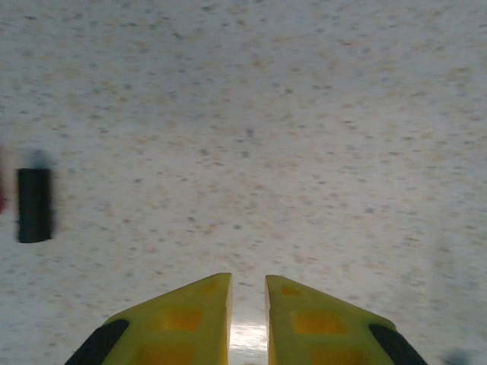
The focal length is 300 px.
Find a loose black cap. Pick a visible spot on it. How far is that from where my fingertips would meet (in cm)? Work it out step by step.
Where the fingertips would meet: pixel (247, 290), depth ≈ 9.3 cm
Loose black cap: pixel (34, 205), depth ≈ 15.0 cm
Forward = object depth - fingertip depth = 15.0 - 9.3 = 5.7 cm
Right of the fingertips ≈ -10.8 cm
Down from the fingertips ≈ -2.2 cm
Total distance = sqrt(forward^2 + right^2 + down^2) = sqrt(5.7^2 + (-10.8)^2 + (-2.2)^2) = 12.4 cm
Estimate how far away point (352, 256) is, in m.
0.17
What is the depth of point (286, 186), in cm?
16.2
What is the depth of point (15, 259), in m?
0.17
